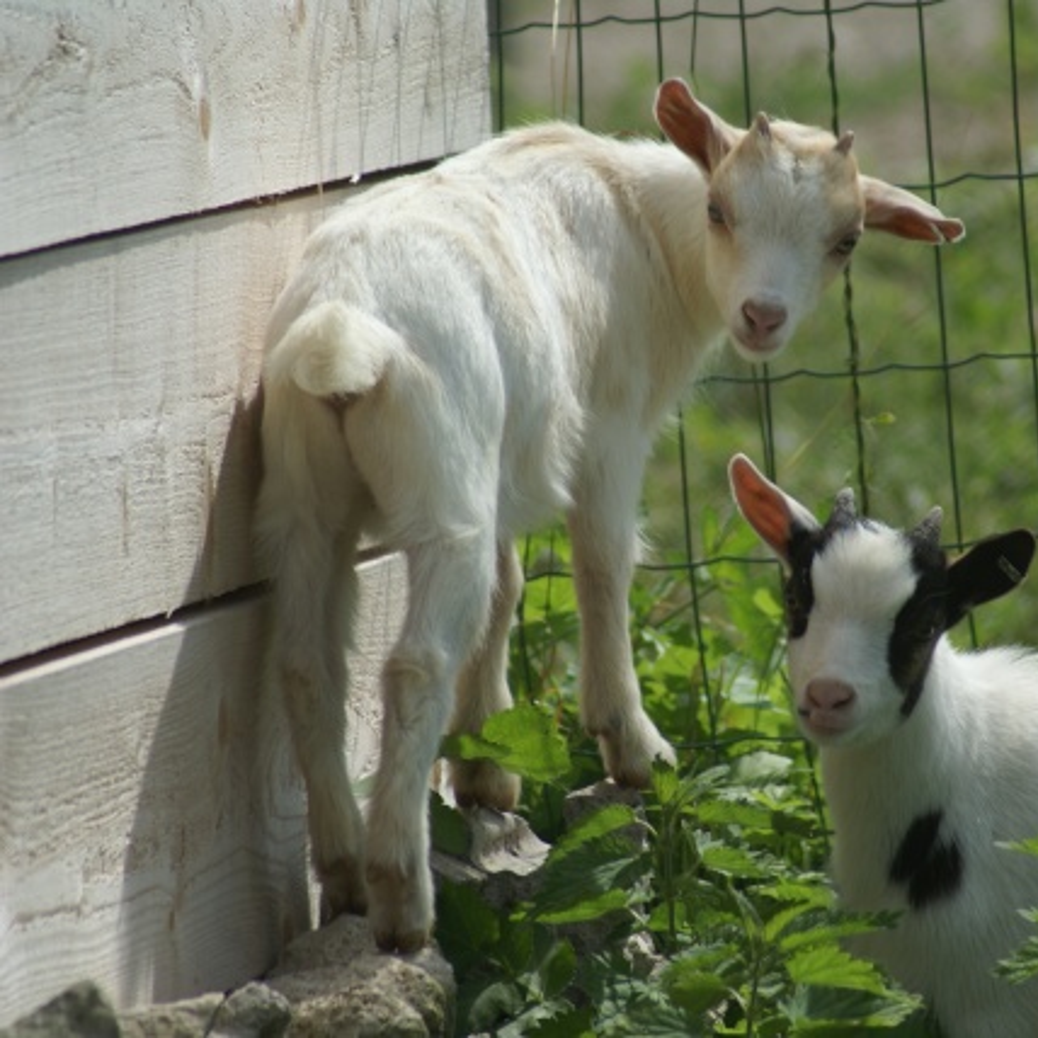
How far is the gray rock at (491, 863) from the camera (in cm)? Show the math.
Endpoints: (432, 856), (547, 856)
Actual size ≈ 21.2 cm
Size in the image = 547 − 432 = 115 px
Focal length ≈ 4790 px
Distance from the camera = focal length × actual size ÷ size in the image = 4790 × 21.2 ÷ 115 = 883.0 cm
